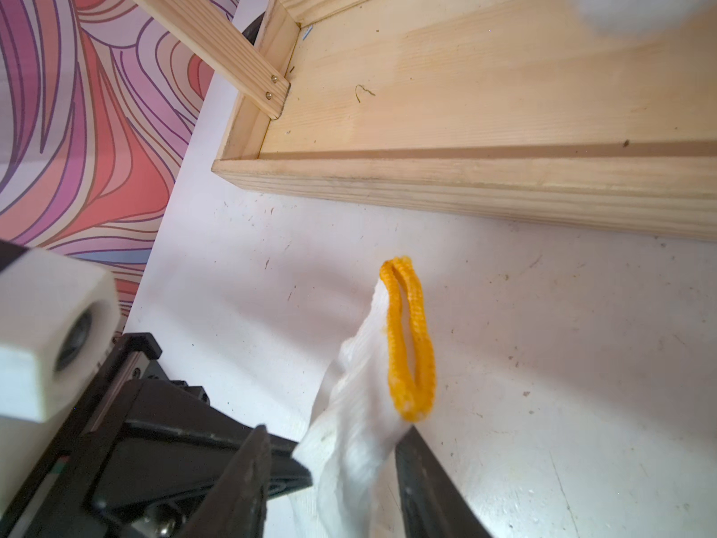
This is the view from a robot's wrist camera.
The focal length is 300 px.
- Distance between the spot at (56, 69) and the spot at (274, 72) please
(Unit: cm)
- 37.4 cm
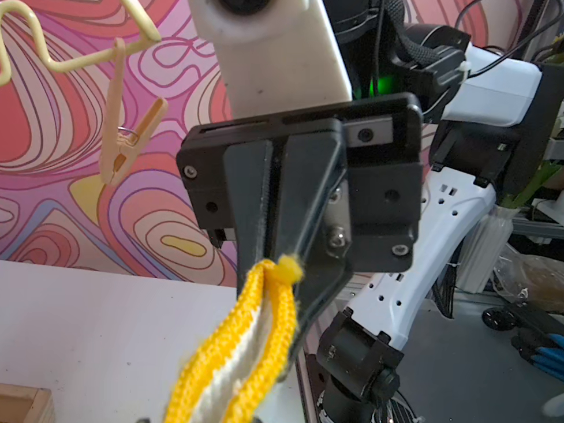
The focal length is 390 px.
- Distance between the spot at (524, 86) and the spot at (49, 284) please
(Unit: cm)
- 72.1 cm
